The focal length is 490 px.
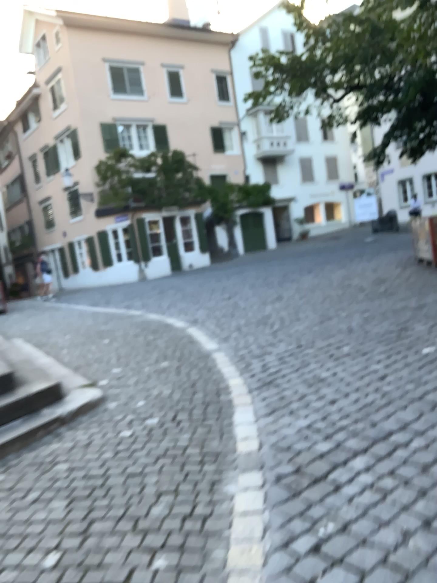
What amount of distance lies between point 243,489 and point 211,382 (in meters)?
1.91

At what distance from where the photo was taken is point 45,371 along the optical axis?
4473 millimetres

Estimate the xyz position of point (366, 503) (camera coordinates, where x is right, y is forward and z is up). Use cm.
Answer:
(67, 221, -98)

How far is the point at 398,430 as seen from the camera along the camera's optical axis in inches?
113

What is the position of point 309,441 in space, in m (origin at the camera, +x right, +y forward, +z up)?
(0.55, 2.92, -0.93)

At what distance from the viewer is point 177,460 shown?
2.90m

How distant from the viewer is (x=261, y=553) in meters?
1.97

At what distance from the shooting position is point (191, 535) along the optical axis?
2.15 meters

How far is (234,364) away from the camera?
16.0 ft

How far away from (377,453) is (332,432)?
38cm

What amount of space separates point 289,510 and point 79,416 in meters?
2.08

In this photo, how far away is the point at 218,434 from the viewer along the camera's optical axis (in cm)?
321

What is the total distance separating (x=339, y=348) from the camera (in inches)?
191

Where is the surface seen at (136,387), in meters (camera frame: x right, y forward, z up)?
(-0.73, 4.40, -0.91)

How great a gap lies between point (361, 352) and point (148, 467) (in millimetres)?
2505

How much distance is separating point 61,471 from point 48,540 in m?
0.68

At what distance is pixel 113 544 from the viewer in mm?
2146
